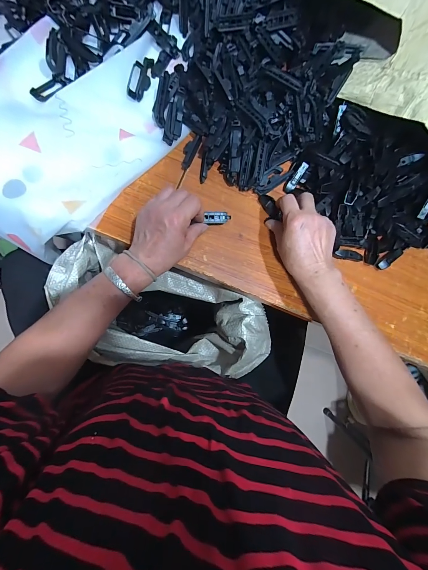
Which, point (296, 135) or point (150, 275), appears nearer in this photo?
point (150, 275)

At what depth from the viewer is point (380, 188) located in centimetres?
42.6

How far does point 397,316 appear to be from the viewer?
44.1 centimetres

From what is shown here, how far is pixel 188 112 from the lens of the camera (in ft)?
1.377

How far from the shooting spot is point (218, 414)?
27.7cm

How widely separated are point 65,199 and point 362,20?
0.509m

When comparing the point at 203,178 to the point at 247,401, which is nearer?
the point at 247,401

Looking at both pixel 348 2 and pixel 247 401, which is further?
pixel 348 2

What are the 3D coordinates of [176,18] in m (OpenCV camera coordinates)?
(-0.064, -0.452, 0.437)

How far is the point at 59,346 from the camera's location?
0.970 feet

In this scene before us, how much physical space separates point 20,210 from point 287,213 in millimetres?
384

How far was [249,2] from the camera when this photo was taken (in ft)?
1.273

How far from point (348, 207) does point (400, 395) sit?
281 millimetres

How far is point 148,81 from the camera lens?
1.382ft

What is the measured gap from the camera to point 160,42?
0.425 meters

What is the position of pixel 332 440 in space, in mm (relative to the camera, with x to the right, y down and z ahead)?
(447, 592, 976)

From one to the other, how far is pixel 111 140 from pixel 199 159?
13.5cm

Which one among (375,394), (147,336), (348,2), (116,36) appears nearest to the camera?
(375,394)

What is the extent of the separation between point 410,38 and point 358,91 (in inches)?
3.66

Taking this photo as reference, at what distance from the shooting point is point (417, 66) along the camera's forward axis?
364mm

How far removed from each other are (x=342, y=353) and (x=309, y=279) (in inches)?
4.11

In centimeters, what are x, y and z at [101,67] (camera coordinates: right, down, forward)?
(-17.3, -33.6, 39.7)

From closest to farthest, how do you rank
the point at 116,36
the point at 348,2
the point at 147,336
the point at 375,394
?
the point at 375,394
the point at 348,2
the point at 116,36
the point at 147,336
